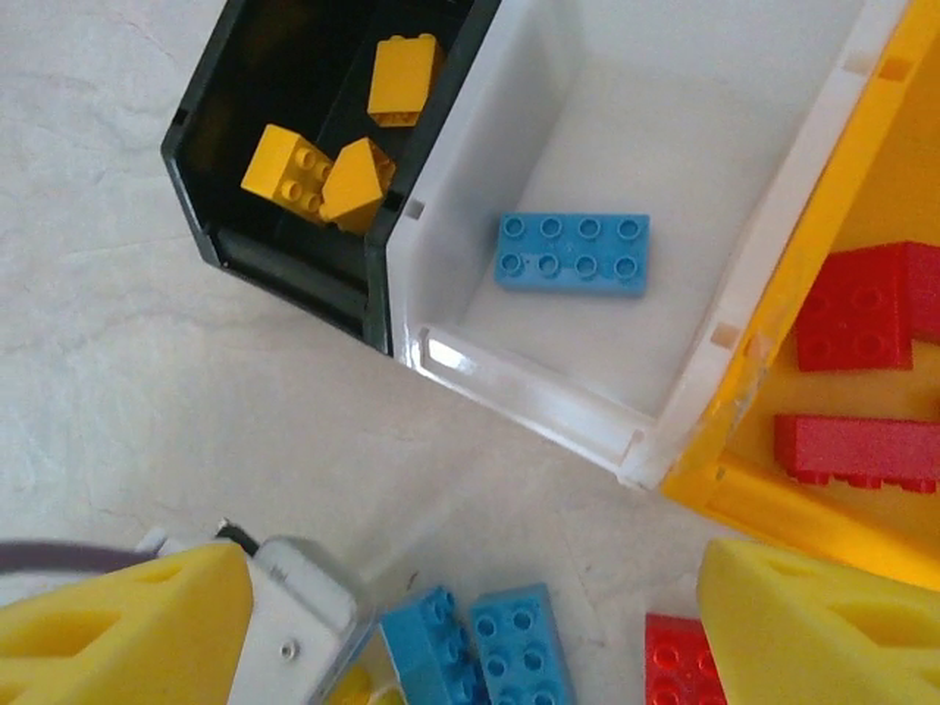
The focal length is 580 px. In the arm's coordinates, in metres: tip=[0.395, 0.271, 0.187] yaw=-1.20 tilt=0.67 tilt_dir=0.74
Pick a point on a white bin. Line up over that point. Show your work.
White bin: at (588, 397)
Going straight down, the gripper lands at: (577, 491)
Gap right in the picture ≈ 0.009 m
Gap up in the picture ≈ 0.038 m
Picture right, in the arm's axes = (cos(yaw), sin(yaw)) = (cos(-1.20), sin(-1.20)) = (0.362, -0.932)
Picture up, in the arm's axes = (-sin(yaw), cos(yaw)) = (0.932, 0.362)
Move = gap right · picture right + gap up · picture up = 0.009 · (0.362, -0.932) + 0.038 · (0.932, 0.362) = (0.039, 0.005) m
Target = tip + move = (0.395, 0.271) + (0.039, 0.005) = (0.434, 0.276) m
Distance to move = √(0.039² + 0.005²) = 0.039 m
Lined up already (within 0.02 m)? 0.039 ≥ 0.02, so no
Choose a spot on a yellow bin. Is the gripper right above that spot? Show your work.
Yellow bin: at (779, 507)
Going straight down, the gripper lands at: (577, 491)
Gap right in the picture ≈ 0.072 m
Gap up in the picture ≈ -0.001 m
Picture right, in the arm's axes = (cos(yaw), sin(yaw)) = (cos(-1.20), sin(-1.20)) = (0.362, -0.932)
Picture up, in the arm's axes = (-sin(yaw), cos(yaw)) = (0.932, 0.362)
Move = gap right · picture right + gap up · picture up = 0.072 · (0.362, -0.932) + (-0.001) · (0.932, 0.362) = (0.025, -0.067) m
Target = tip + move = (0.395, 0.271) + (0.025, -0.067) = (0.420, 0.204) m
Distance to move = √(0.025² + (-0.067)²) = 0.072 m
Lined up (within 0.02 m)? 0.072 ≥ 0.02, so no
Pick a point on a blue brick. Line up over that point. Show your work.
Blue brick: at (573, 253)
Going straight down, the gripper lands at: (577, 491)
Gap right in the picture ≈ 0.006 m
Gap up in the picture ≈ 0.100 m
Picture right, in the arm's axes = (cos(yaw), sin(yaw)) = (cos(-1.20), sin(-1.20)) = (0.362, -0.932)
Picture up, in the arm's axes = (-sin(yaw), cos(yaw)) = (0.932, 0.362)
Move = gap right · picture right + gap up · picture up = 0.006 · (0.362, -0.932) + 0.100 · (0.932, 0.362) = (0.095, 0.031) m
Target = tip + move = (0.395, 0.271) + (0.095, 0.031) = (0.490, 0.302) m
Distance to move = √(0.095² + 0.031²) = 0.100 m
Lined up already (within 0.02 m)? 0.100 ≥ 0.02, so no
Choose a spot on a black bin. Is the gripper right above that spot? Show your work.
Black bin: at (294, 265)
Going straight down, the gripper lands at: (577, 491)
Gap right in the picture ≈ -0.118 m
Gap up in the picture ≈ 0.103 m
Picture right, in the arm's axes = (cos(yaw), sin(yaw)) = (cos(-1.20), sin(-1.20)) = (0.362, -0.932)
Picture up, in the arm's axes = (-sin(yaw), cos(yaw)) = (0.932, 0.362)
Move = gap right · picture right + gap up · picture up = -0.118 · (0.362, -0.932) + 0.103 · (0.932, 0.362) = (0.053, 0.147) m
Target = tip + move = (0.395, 0.271) + (0.053, 0.147) = (0.448, 0.418) m
Distance to move = √(0.053² + 0.147²) = 0.156 m
Lined up (within 0.02 m)? 0.156 ≥ 0.02, so no
